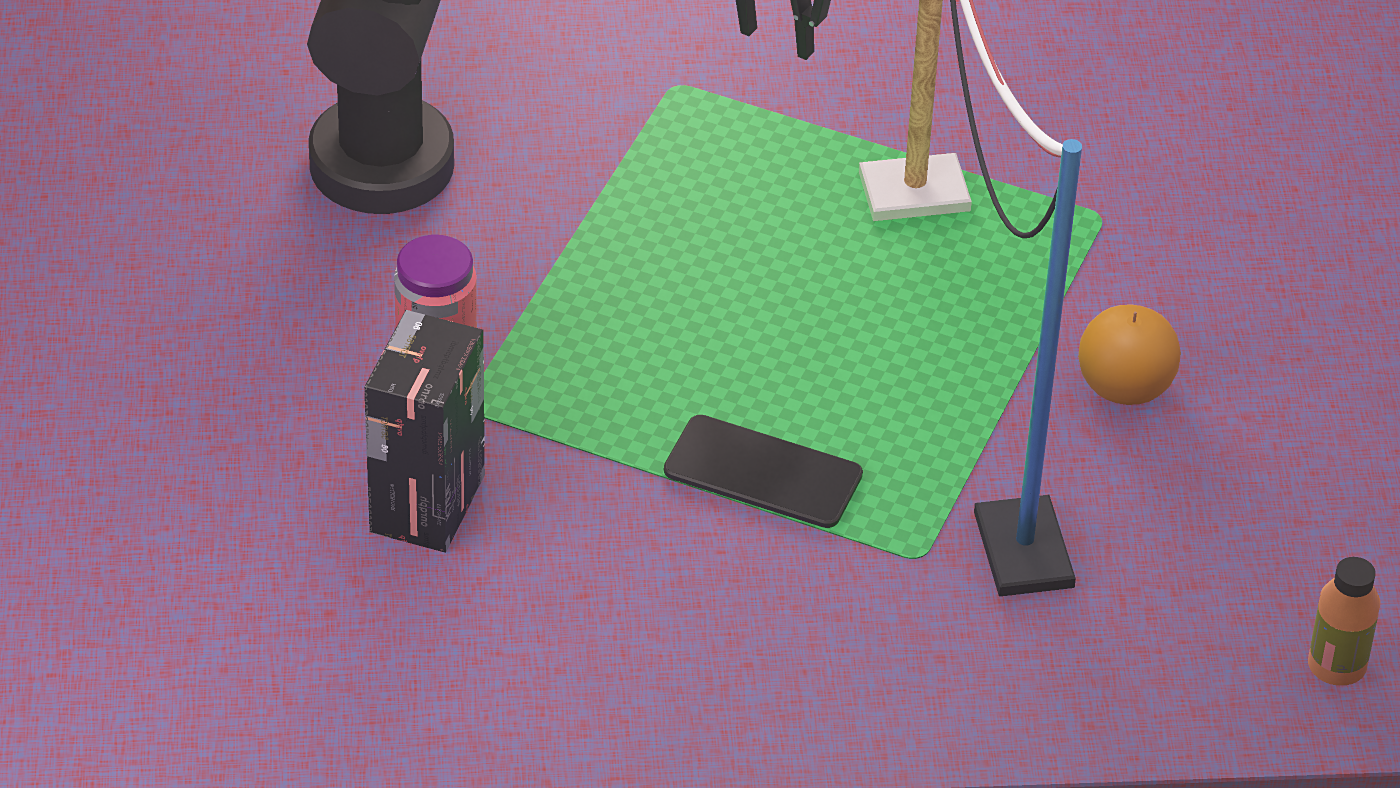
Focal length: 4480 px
<question>In the actual world, the spot at pixel 74,598 is how far from the phone at 763,471, in m?</question>
<answer>0.56 metres.</answer>
<question>distance the spot at pixel 369,420 and the box at 425,430
Report lengths in m.</question>
<answer>0.05 metres.</answer>
<question>For the log: distance between the bottle at 1345,624 and the spot at pixel 1067,556, in m?</question>
<answer>0.24 metres.</answer>
